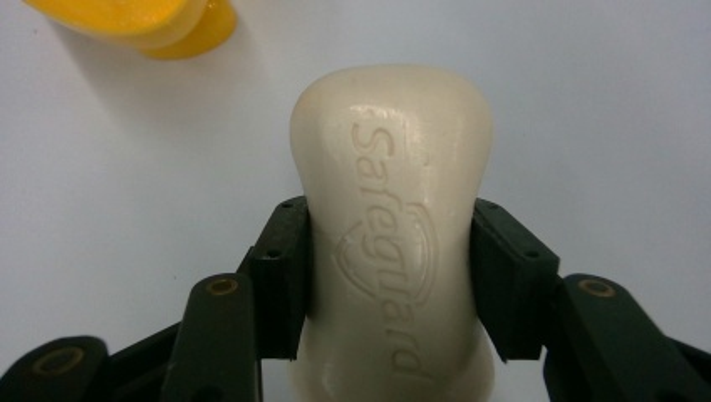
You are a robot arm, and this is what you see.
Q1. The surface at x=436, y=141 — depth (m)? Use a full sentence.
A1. From the lens, the surface at x=436, y=141 is about 0.071 m away.

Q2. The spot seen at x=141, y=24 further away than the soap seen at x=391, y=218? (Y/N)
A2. Y

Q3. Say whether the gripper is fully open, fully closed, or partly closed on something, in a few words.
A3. Partly closed on an object

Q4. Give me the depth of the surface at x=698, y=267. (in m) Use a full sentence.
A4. From where the picture was taken, the surface at x=698, y=267 is about 0.161 m away.

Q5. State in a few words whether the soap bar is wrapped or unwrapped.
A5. Unwrapped

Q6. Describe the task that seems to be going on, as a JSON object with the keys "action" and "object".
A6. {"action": "grasping", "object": "bar of soap"}

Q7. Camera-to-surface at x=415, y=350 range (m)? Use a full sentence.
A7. Seen from the camera, the surface at x=415, y=350 lies at a depth of 0.071 m.

